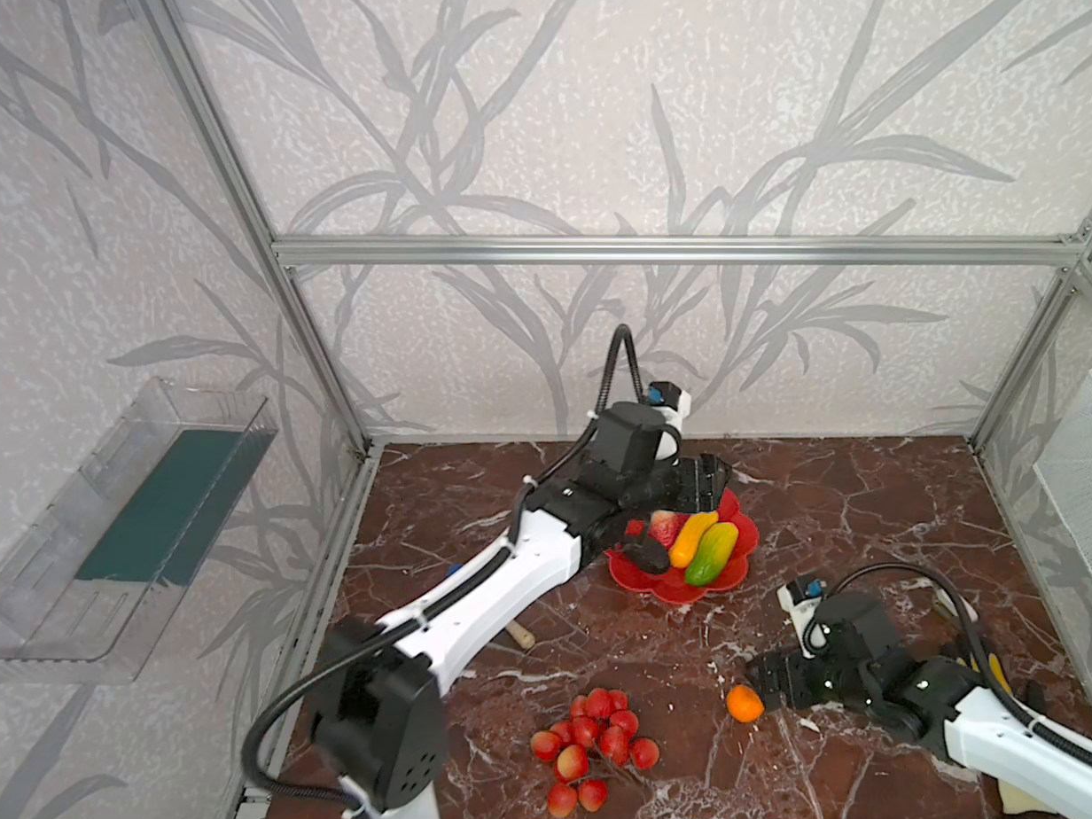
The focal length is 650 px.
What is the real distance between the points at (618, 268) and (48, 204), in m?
0.661
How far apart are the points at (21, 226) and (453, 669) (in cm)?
57.7
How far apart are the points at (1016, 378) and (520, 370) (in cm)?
86.6
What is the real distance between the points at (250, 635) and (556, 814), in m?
0.518
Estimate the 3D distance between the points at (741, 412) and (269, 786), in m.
0.972
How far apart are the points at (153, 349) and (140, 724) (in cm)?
43.4
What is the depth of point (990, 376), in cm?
118.0
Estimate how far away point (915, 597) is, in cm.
103.0
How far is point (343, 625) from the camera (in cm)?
47.8
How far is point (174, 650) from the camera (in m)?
0.800
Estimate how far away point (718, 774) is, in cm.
85.2
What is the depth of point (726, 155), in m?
0.884
